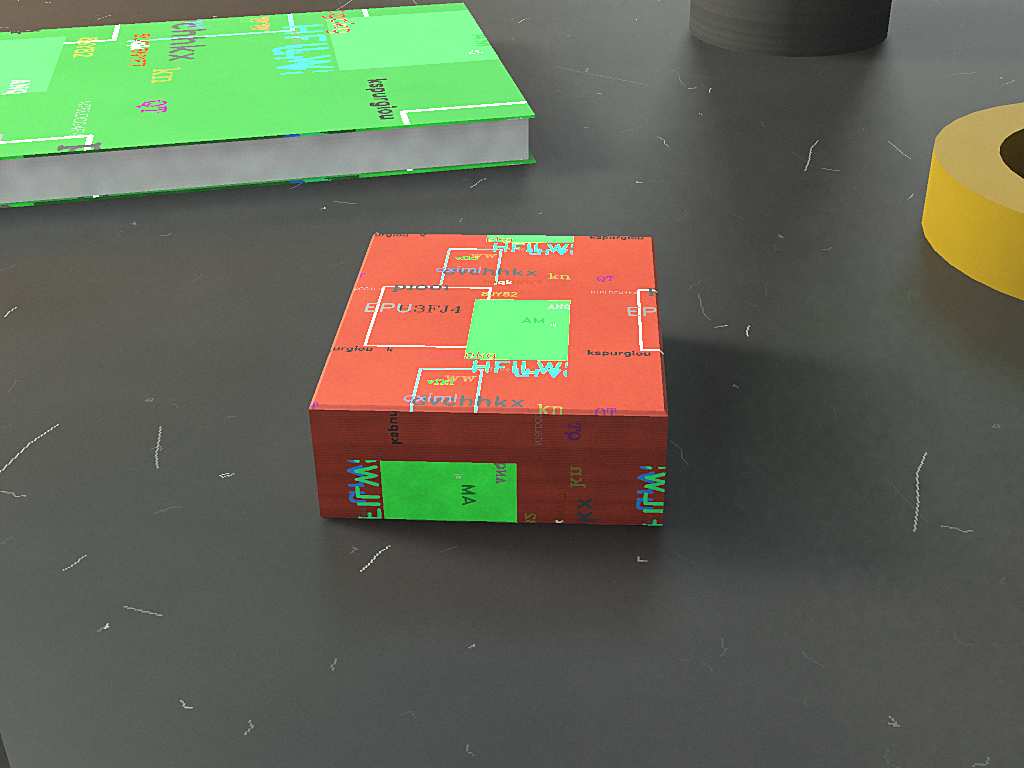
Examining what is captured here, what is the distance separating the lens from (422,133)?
0.436 metres

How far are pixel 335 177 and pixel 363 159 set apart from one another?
11 mm

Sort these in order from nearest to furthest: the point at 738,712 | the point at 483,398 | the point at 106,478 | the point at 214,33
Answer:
the point at 738,712 → the point at 483,398 → the point at 106,478 → the point at 214,33

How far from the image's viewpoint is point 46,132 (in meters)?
0.430

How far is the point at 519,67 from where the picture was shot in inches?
21.32

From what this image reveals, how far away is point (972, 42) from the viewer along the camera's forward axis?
1.848 ft

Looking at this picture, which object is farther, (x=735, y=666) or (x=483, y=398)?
(x=483, y=398)

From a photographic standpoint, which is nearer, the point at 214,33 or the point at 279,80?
the point at 279,80

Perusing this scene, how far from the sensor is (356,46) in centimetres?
51.1

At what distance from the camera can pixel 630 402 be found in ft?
0.844

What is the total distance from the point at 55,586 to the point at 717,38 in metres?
0.403

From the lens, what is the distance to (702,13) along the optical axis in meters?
0.567

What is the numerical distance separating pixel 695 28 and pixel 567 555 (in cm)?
37.6

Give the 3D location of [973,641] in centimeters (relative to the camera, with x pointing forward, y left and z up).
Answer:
(23.7, -8.4, -4.7)

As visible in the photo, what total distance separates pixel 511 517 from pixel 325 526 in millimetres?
39

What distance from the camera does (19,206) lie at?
1.379 ft

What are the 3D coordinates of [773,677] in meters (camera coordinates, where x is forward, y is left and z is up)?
(0.230, -0.046, -0.052)
